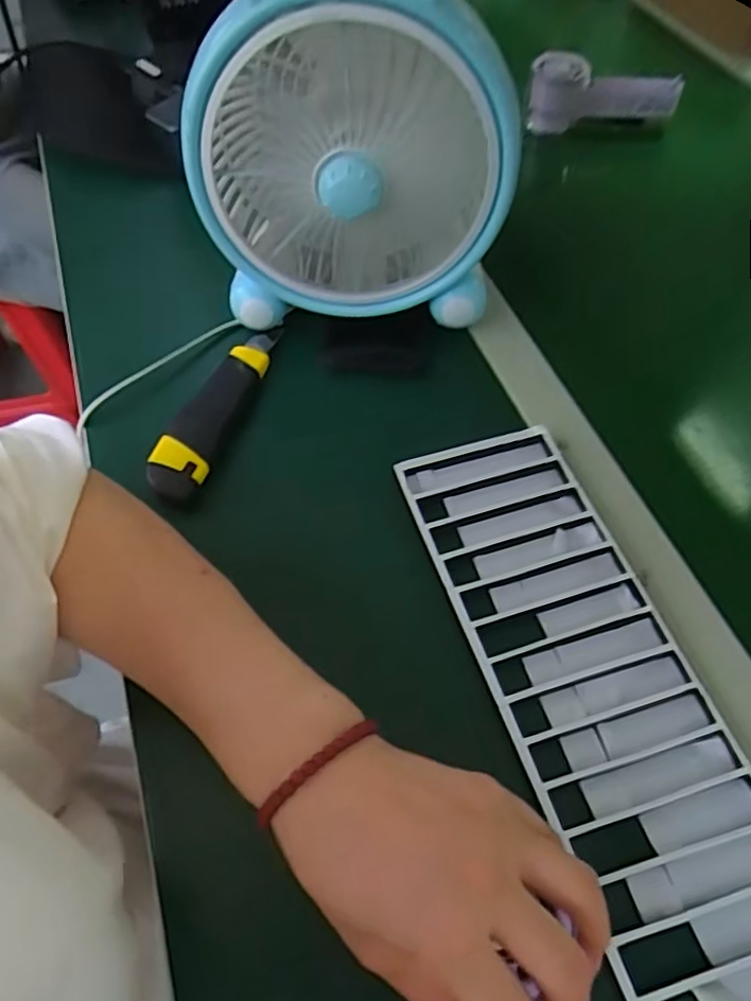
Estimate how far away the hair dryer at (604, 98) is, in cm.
68.9
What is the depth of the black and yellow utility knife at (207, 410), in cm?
49.1
